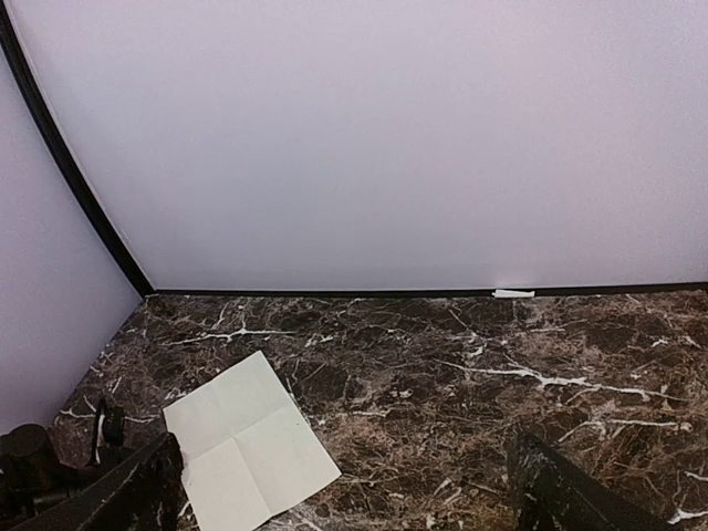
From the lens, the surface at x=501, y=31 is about 33 cm away.
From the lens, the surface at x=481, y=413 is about 39 cm away.
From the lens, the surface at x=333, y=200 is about 55 cm away.
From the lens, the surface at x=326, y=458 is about 40 cm away.
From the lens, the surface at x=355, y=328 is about 56 cm away.
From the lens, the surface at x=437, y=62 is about 38 cm away.
